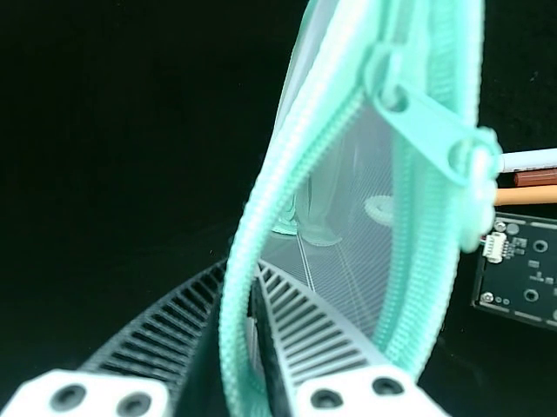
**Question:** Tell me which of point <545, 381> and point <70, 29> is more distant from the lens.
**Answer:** Farther: point <70, 29>

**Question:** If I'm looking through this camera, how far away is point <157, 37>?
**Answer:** Estimated at 28.2 cm.

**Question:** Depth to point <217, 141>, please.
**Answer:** Close to 27.7 cm.

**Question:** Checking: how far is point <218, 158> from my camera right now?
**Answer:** Looks like 27.7 cm.

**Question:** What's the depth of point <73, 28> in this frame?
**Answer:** About 29.3 cm from the camera.

